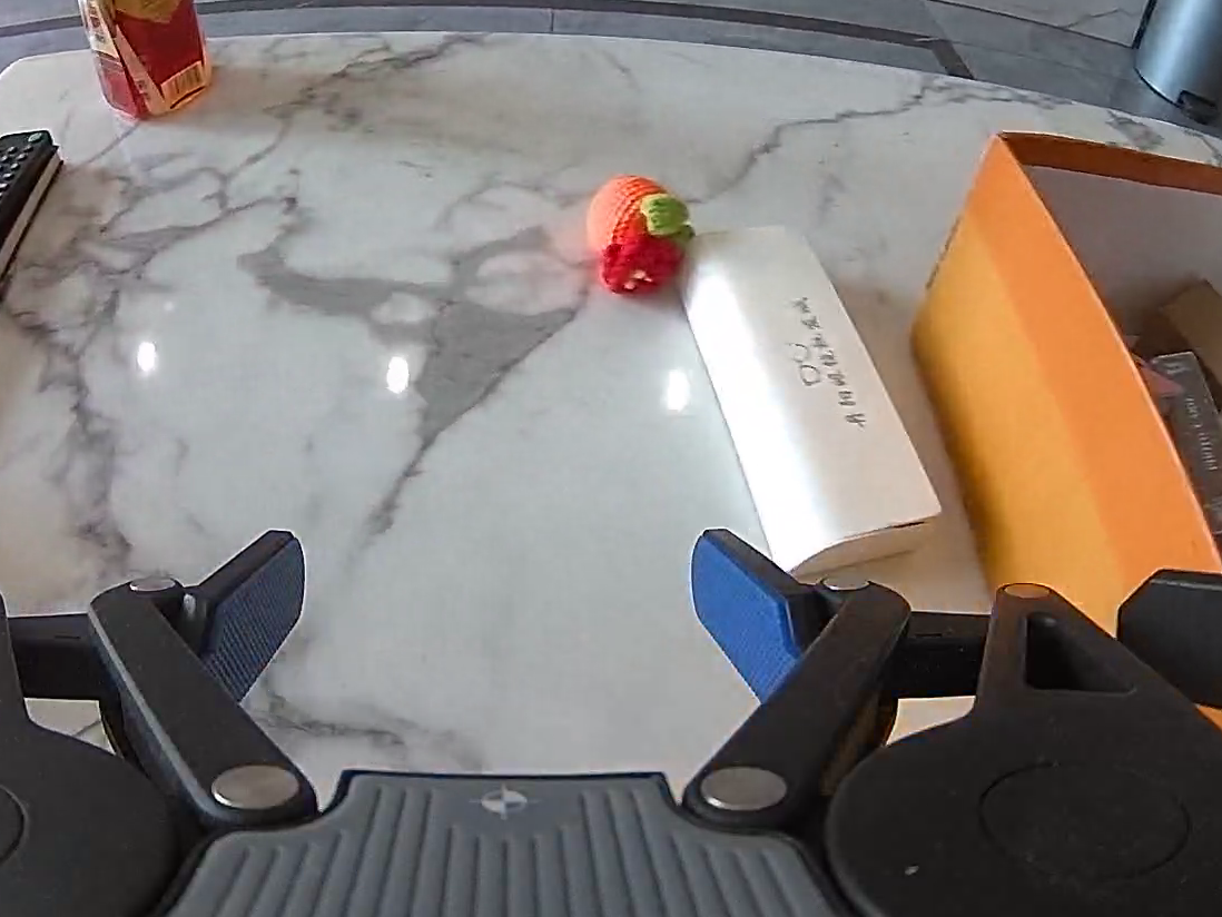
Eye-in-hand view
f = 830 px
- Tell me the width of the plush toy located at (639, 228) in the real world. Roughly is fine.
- Around 5cm
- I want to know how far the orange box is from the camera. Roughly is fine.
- Around 30cm
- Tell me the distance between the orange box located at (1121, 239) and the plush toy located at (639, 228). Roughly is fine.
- Around 23cm
